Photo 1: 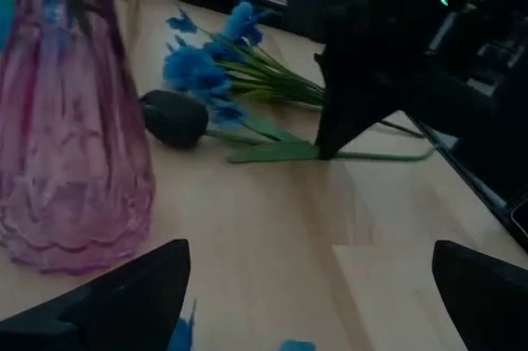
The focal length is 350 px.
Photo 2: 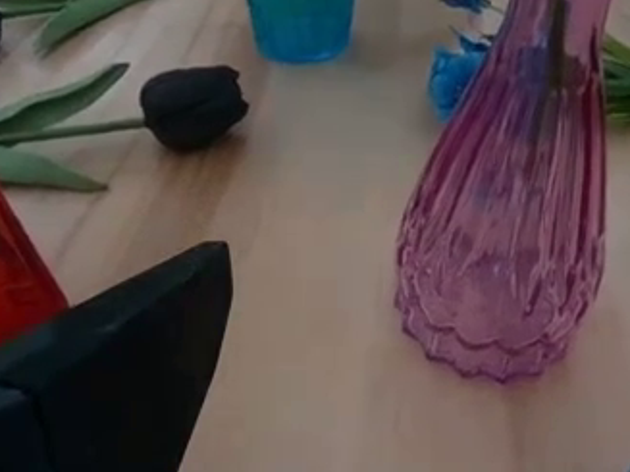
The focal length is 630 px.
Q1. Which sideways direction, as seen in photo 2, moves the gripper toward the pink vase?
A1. Right

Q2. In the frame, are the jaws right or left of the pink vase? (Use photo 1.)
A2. Right

